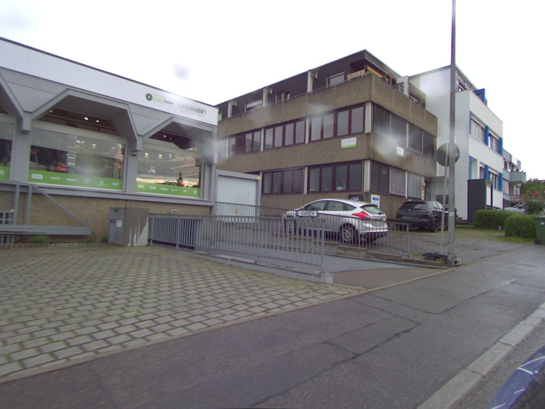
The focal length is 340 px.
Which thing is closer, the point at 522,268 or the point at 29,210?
the point at 522,268

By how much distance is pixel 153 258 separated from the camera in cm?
859

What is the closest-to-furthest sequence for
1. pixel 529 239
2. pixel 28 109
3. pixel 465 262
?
pixel 465 262 → pixel 28 109 → pixel 529 239

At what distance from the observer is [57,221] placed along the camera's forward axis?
36.7 feet

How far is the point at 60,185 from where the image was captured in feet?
37.2

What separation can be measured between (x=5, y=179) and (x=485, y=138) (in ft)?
106

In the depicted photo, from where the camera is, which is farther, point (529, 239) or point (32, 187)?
point (529, 239)

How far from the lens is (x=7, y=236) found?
33.4 feet

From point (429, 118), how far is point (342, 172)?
287 inches

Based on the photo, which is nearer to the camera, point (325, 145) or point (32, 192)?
point (32, 192)

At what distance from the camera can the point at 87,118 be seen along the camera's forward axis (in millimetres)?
15408

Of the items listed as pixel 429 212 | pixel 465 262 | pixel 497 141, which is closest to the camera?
pixel 465 262

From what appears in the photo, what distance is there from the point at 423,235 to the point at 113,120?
45.0 feet

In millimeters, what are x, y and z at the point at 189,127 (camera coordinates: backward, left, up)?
(-13760, 3417, 3055)

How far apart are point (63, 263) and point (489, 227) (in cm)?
2151

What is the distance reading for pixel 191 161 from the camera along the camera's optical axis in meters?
16.3

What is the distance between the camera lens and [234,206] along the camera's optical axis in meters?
16.7

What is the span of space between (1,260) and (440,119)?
28.0 meters

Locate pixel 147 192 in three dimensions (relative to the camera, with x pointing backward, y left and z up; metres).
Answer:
(-13.70, 5.17, 0.49)

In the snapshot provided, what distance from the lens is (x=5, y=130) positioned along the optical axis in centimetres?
1091

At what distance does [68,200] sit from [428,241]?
13.1m

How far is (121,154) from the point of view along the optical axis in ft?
44.7

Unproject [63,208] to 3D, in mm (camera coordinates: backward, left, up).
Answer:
(-11087, 7030, -122)
